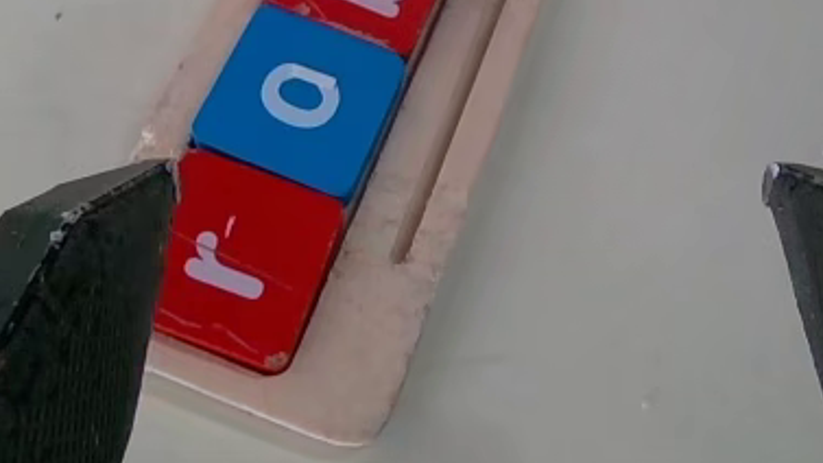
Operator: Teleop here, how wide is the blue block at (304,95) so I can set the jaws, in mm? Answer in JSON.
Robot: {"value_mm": 32}
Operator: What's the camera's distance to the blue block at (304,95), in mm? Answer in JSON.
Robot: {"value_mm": 159}
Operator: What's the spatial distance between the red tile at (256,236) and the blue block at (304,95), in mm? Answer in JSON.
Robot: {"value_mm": 28}
